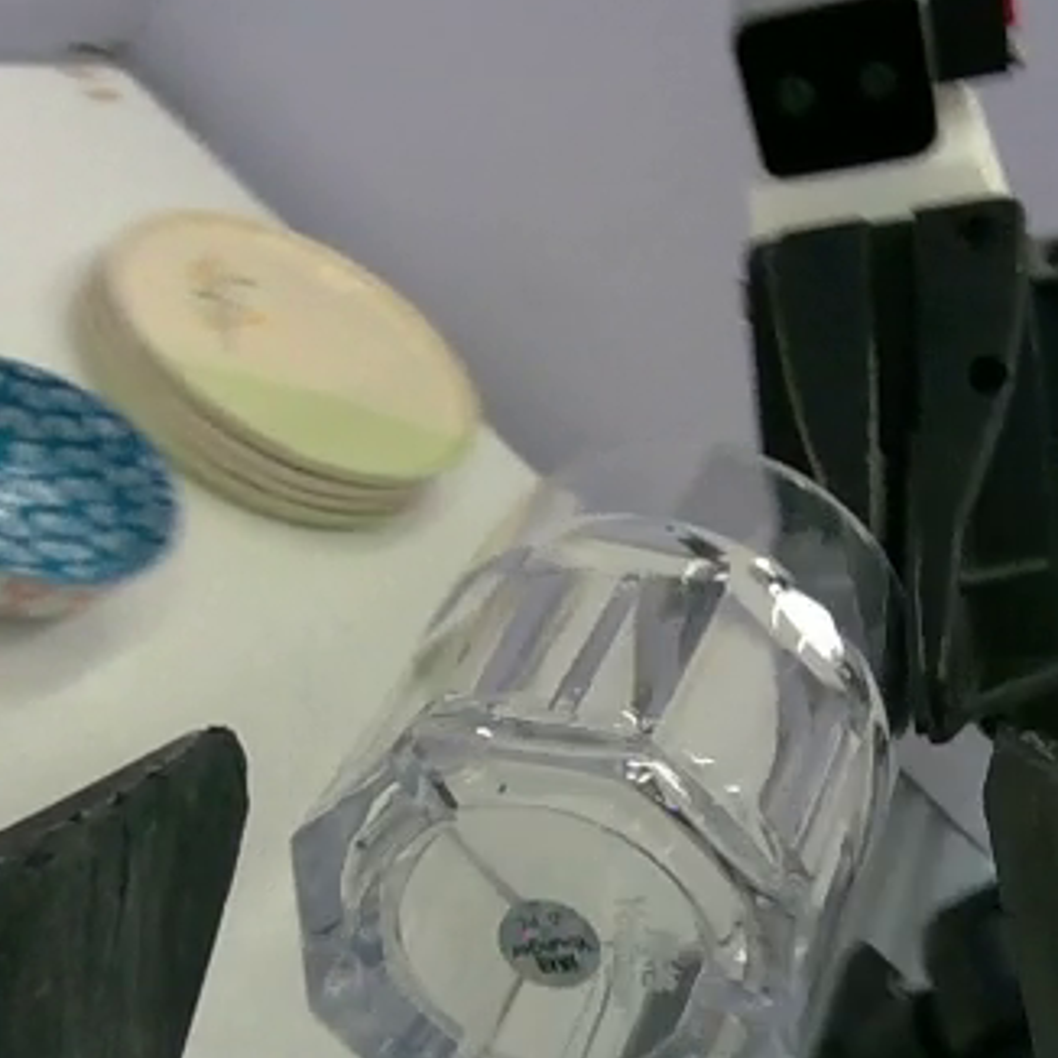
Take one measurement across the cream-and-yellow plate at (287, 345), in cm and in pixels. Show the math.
Actual span ~ 20.6 cm
Opposite edges: (109, 250), (466, 443)
Span in pixels = sqrt((466 - 109)**2 + (443 - 250)**2) = 406 px
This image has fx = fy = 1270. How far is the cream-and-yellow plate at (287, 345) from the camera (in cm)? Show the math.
Distance = focal length * actual span / span in pixels = 1270 * 20.6 / 406 = 64.4 cm
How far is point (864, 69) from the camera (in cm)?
27.1
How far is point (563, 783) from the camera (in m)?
0.154
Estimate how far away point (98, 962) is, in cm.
11.0
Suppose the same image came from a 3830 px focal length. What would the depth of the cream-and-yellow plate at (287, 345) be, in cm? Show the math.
Distance = focal length * actual span / span in pixels = 3830 * 20.6 / 406 = 194.3 cm
